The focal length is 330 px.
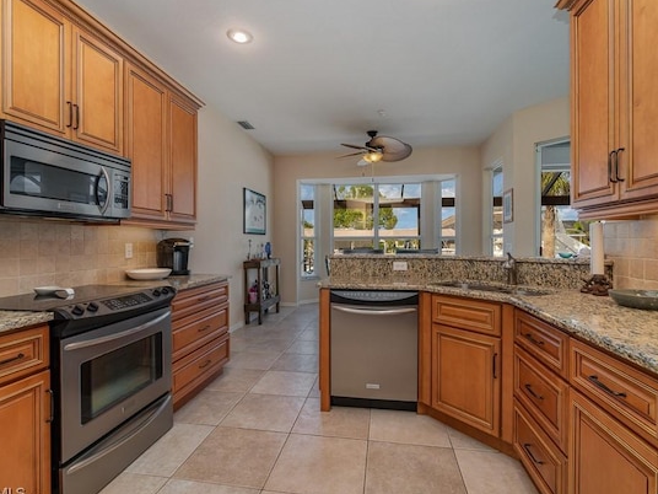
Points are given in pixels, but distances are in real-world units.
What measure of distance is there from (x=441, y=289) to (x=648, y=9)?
154 cm

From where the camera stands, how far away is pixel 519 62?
285 cm

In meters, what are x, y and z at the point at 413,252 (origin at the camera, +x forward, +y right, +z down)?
(3.31, 0.84, 0.06)

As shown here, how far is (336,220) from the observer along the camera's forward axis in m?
6.70

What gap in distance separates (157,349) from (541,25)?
11.2 ft

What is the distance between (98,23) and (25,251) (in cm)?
137

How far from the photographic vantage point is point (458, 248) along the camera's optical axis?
5.72 m

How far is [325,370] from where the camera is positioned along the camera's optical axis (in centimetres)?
240

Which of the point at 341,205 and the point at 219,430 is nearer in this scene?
the point at 219,430

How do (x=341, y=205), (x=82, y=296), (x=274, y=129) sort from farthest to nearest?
(x=341, y=205) > (x=274, y=129) > (x=82, y=296)

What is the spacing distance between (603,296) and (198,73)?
348 cm

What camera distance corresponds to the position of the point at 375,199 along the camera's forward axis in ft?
21.4

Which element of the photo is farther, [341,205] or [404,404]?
[341,205]

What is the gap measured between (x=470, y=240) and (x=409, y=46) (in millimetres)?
3684

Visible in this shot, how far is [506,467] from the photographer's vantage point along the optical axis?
5.80 feet

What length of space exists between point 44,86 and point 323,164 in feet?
14.5

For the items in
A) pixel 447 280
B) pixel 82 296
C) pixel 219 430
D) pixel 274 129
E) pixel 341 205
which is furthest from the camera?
pixel 341 205

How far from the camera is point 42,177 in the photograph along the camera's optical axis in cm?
165

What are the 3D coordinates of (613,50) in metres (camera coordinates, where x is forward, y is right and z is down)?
(1.39, 1.20, -0.82)

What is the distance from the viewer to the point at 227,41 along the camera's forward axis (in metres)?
2.55

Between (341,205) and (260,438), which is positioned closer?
(260,438)

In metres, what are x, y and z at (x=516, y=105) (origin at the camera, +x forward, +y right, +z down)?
(3.77, 2.13, -1.61)

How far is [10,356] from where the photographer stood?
1.30 metres
